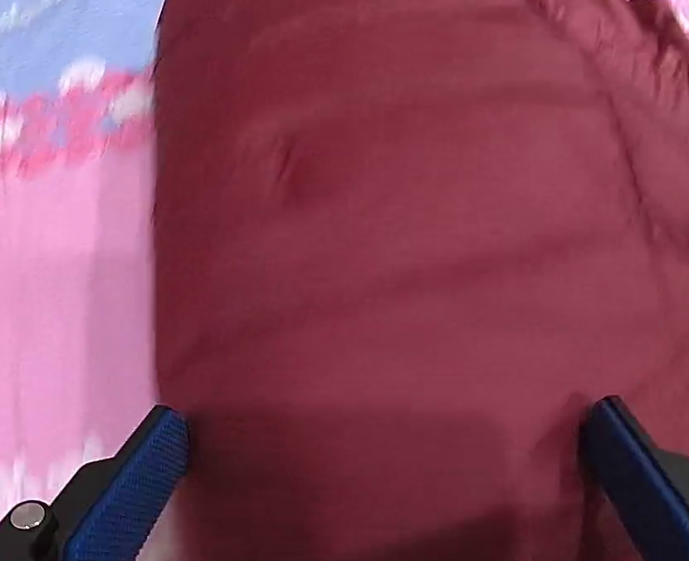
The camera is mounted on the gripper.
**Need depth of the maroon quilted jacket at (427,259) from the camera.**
Around 0.131 m

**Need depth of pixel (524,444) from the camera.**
Around 0.110 m

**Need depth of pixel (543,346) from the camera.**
Around 0.121 m

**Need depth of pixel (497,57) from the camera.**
Around 0.165 m

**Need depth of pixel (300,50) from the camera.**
Around 0.177 m

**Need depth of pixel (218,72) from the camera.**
Around 0.186 m

